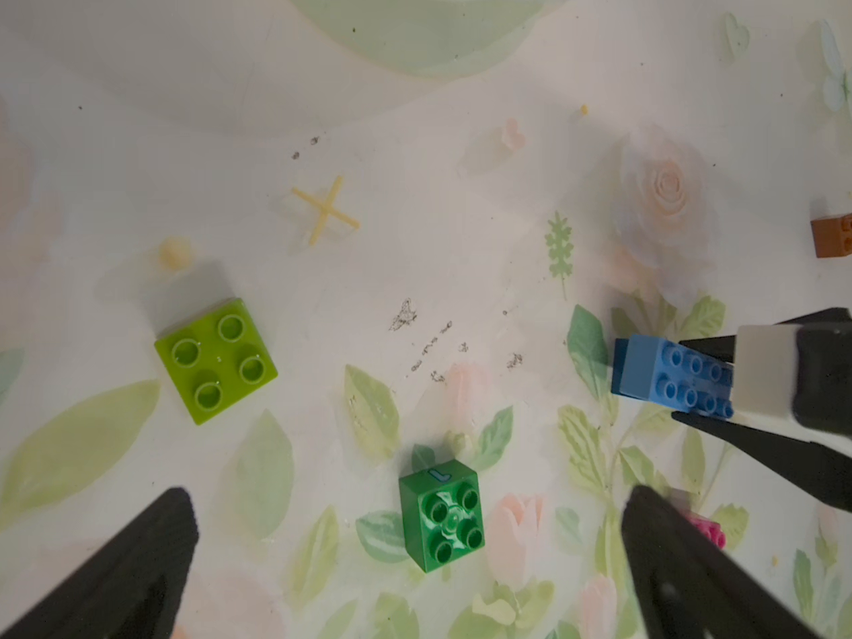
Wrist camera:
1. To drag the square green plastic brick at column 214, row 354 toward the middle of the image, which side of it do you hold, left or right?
right
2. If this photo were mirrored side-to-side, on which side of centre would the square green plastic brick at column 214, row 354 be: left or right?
right
